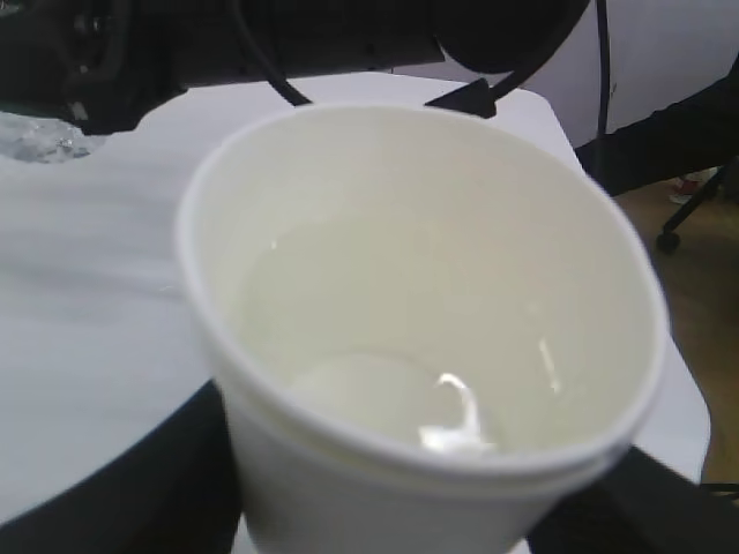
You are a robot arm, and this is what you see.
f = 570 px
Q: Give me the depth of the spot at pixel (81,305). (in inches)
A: 10.8 in
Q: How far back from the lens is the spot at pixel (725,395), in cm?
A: 127.5 cm
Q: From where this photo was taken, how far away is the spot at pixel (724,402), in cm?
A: 126.0 cm
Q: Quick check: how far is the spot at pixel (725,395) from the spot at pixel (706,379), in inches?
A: 2.1 in
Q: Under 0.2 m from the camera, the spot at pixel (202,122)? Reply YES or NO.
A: NO
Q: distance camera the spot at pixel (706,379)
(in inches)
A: 51.8 in
